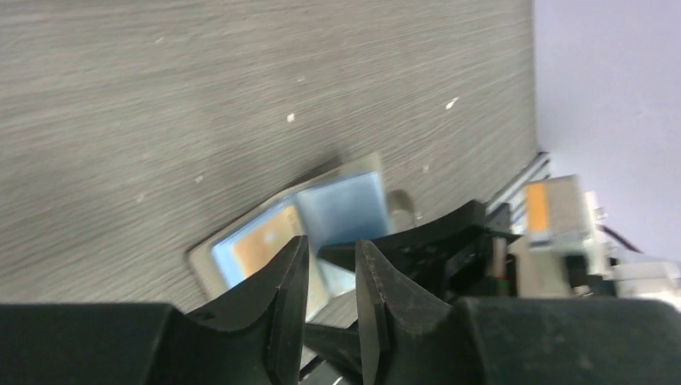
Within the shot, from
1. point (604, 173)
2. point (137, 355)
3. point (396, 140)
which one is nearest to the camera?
point (137, 355)

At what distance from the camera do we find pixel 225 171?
0.776 feet

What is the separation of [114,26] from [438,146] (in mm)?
324

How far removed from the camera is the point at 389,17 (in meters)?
0.341

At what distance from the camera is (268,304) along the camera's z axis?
0.081 metres

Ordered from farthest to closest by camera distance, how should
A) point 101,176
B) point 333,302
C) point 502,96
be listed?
point 502,96
point 333,302
point 101,176

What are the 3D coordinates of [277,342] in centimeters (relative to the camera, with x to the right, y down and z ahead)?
(-1.2, 2.9, 7.3)

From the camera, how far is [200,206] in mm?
226

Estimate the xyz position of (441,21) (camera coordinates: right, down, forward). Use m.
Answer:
(0.107, -0.181, 0.403)

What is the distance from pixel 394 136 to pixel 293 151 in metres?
0.123

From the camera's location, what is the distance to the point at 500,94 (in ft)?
1.731

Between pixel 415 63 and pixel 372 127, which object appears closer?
pixel 372 127

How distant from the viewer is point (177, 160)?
21.5 cm

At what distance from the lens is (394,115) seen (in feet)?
1.171

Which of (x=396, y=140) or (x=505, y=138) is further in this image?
(x=505, y=138)

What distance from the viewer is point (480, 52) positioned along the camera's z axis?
1.561 ft

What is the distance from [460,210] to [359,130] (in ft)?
0.405

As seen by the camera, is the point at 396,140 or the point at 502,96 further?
the point at 502,96

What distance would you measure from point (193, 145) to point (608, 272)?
21.5 centimetres

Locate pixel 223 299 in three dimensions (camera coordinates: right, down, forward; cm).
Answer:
(-2.6, 2.4, 8.4)

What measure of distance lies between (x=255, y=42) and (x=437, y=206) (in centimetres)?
27.2

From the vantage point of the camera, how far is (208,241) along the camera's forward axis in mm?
232

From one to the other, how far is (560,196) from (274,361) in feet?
0.489
